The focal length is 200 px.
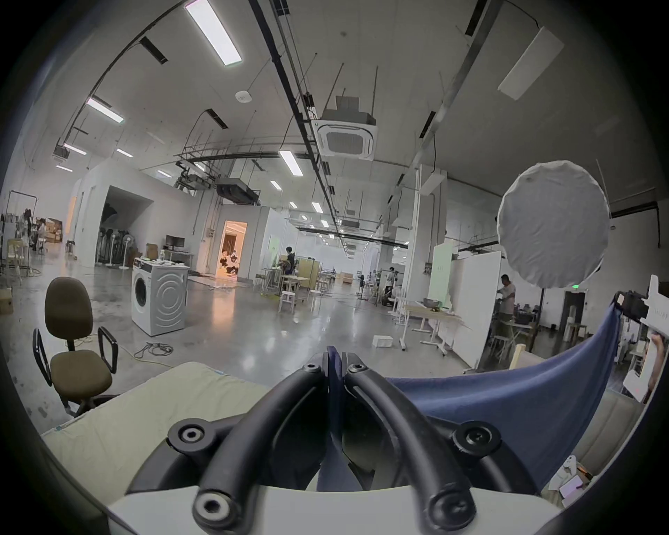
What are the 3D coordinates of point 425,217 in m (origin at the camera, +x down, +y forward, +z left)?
(-1.643, 5.872, -2.926)

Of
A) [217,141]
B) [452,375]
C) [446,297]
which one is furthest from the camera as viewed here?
[217,141]

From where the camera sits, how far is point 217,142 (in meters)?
5.69

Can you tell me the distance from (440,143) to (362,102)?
2519 millimetres

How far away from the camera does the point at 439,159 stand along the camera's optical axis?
5230 millimetres

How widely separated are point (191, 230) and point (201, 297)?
3.97m

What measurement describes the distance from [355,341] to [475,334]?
200.4 cm

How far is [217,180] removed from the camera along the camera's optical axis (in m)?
5.68

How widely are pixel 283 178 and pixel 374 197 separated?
3.97 m

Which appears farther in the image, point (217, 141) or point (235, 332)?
point (217, 141)

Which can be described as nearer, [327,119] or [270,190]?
[327,119]

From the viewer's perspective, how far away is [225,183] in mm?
5668

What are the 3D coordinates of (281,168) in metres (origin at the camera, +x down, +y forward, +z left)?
(-3.900, 6.951, 2.072)

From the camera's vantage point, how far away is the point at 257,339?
102.18 inches

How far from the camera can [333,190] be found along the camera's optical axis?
27.724 ft

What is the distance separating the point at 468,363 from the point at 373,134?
3.80m

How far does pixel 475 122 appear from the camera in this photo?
3165 millimetres

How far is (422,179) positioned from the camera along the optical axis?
5733mm

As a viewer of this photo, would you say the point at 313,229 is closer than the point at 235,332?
No

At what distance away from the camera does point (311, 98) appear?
375.0 cm

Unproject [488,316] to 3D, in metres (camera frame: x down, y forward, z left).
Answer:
(0.679, 2.176, -2.146)

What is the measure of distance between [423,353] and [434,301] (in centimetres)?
104.1

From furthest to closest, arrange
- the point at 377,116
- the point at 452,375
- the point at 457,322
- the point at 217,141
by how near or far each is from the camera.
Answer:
the point at 217,141
the point at 377,116
the point at 457,322
the point at 452,375
